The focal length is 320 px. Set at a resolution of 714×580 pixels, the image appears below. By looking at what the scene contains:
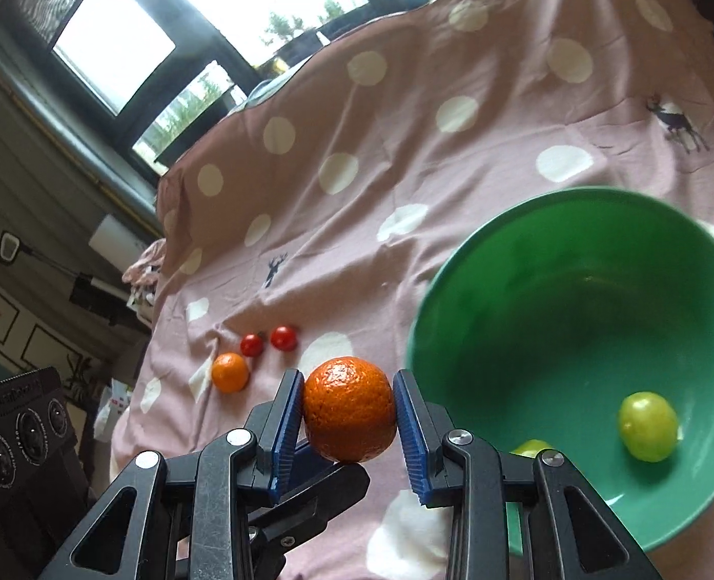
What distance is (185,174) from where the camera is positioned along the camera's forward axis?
23.04 inches

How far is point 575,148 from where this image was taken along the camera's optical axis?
26.5cm

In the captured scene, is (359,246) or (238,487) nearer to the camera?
(238,487)

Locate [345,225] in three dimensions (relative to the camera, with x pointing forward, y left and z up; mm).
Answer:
(391, 14, 81)

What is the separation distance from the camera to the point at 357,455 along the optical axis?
0.317ft

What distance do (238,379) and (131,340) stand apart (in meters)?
1.932

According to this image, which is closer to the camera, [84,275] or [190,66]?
[190,66]

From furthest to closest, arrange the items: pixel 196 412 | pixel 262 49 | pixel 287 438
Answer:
pixel 262 49 > pixel 196 412 > pixel 287 438

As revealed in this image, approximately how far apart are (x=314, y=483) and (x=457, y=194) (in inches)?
12.19

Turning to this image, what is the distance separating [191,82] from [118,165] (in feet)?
1.568

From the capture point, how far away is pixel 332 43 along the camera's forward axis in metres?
0.426

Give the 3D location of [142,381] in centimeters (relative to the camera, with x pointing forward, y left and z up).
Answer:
(47.8, 40.3, -17.1)

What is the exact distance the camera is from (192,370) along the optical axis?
0.391 metres

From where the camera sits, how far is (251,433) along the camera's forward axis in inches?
2.95

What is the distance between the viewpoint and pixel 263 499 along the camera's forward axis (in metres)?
0.061

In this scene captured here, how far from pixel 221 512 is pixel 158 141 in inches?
59.78

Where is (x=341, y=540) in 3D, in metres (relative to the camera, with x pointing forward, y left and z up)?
(0.177, 0.010, -0.182)

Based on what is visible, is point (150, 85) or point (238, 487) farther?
point (150, 85)

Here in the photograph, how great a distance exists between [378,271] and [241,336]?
19.8 centimetres

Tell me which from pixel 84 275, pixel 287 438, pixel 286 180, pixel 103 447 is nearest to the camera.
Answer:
pixel 287 438

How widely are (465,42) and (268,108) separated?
0.353 metres

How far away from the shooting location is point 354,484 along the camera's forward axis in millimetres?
94

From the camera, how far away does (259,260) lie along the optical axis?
481 millimetres
